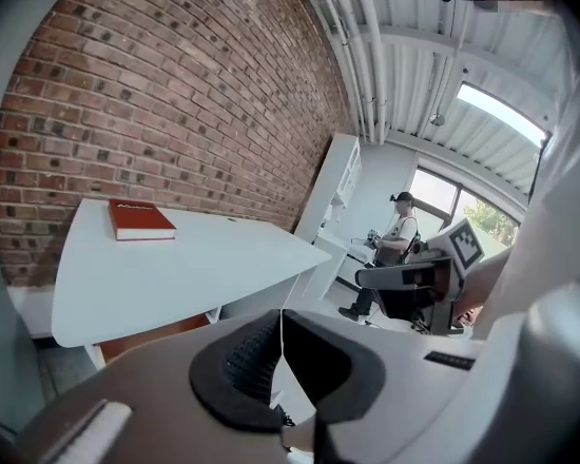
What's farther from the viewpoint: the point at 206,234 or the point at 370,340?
The point at 206,234

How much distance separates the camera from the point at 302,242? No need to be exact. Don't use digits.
One thousand one hundred fifty-nine millimetres

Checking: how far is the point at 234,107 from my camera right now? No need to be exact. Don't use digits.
Six hundred ninety-three millimetres

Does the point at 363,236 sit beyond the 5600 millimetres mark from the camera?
No

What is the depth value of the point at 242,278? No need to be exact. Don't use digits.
Four hundred six millimetres

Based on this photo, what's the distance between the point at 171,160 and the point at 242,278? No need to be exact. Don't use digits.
Six hundred twenty millimetres

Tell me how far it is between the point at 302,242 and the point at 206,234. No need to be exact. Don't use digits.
Seven hundred seventeen millimetres

